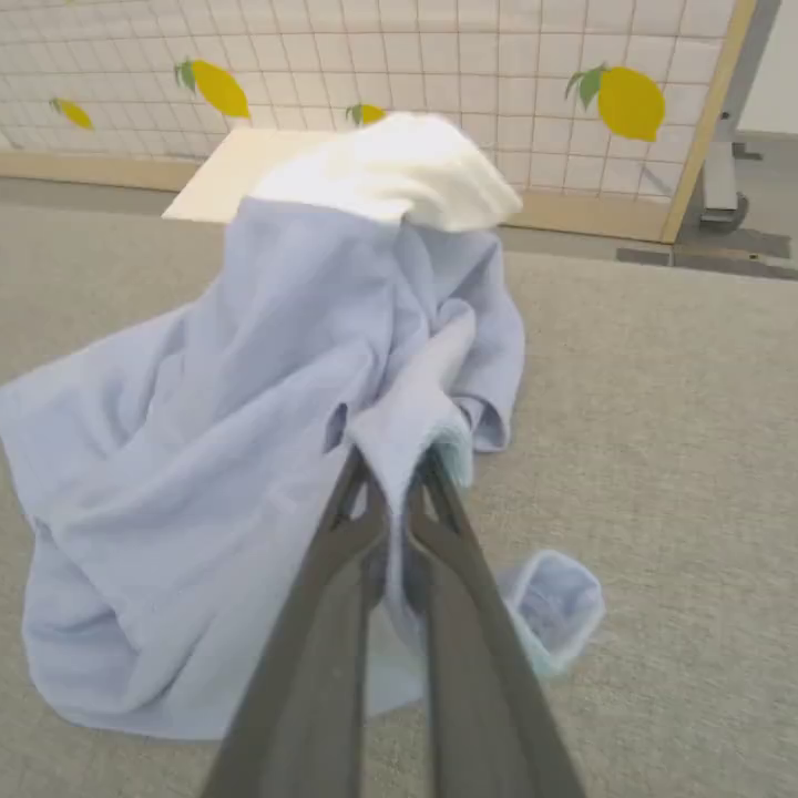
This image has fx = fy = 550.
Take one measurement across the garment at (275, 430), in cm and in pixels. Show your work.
Actual span ≈ 23.5 cm
Opposite edges: (22, 629), (499, 256)
Apparent span = √((499 - 22)² + (629 - 256)²) = 606 px
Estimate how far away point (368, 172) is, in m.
0.187
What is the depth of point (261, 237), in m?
0.189
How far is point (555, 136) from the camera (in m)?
0.716
